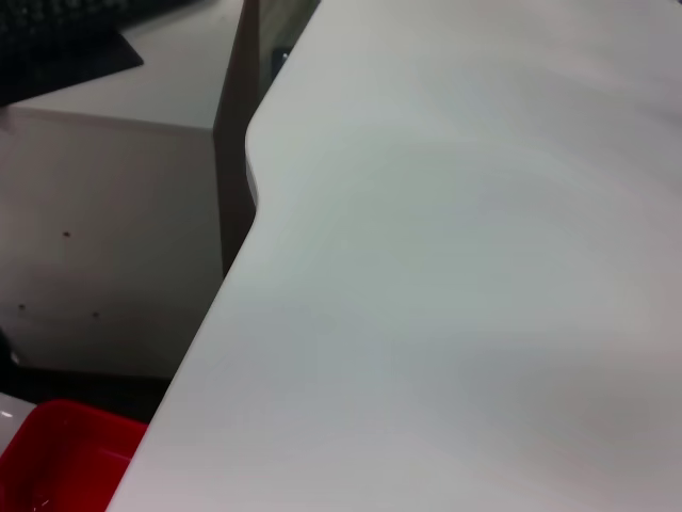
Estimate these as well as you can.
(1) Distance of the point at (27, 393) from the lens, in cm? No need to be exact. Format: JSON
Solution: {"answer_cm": 104}
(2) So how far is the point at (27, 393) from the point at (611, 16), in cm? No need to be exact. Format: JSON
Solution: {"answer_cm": 99}
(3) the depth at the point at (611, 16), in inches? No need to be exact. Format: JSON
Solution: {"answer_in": 16}
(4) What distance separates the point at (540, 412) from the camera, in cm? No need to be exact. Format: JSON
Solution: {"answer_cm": 24}
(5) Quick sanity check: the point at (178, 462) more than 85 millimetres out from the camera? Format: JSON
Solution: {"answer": true}
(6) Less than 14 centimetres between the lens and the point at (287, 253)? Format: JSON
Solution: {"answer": false}
